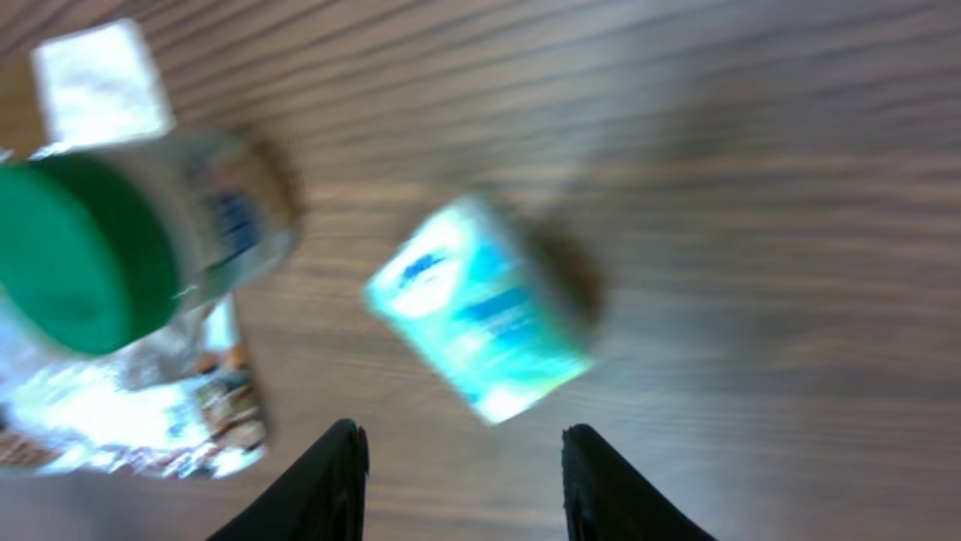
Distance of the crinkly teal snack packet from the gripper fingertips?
It measures 7.0cm.

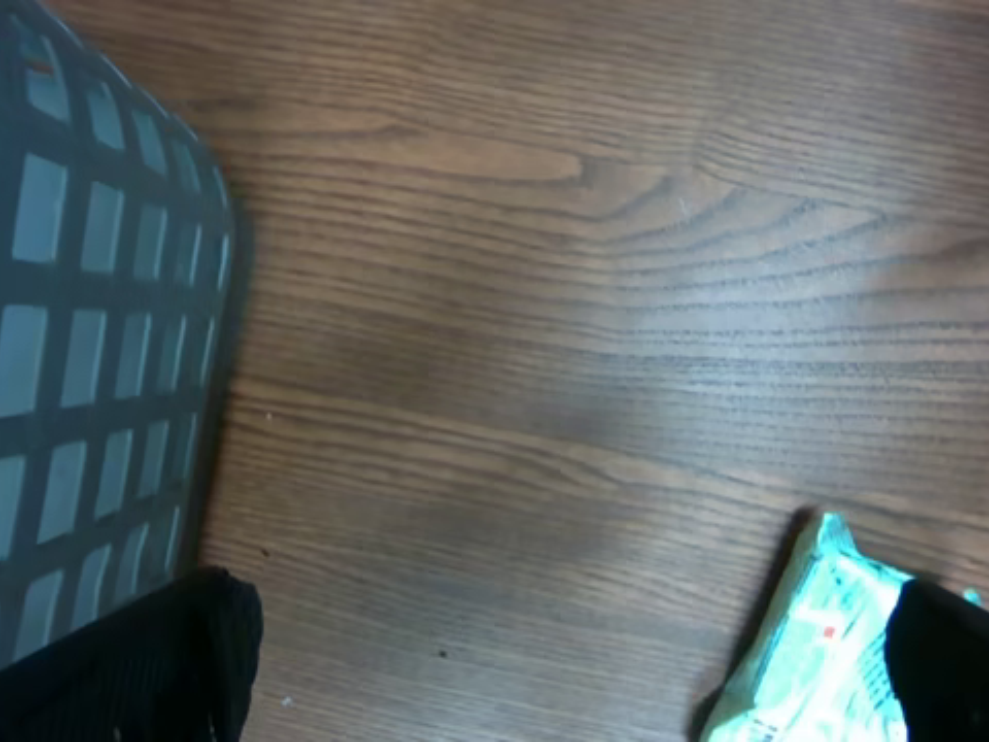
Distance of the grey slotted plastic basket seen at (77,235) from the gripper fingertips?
It measures 15.5cm.

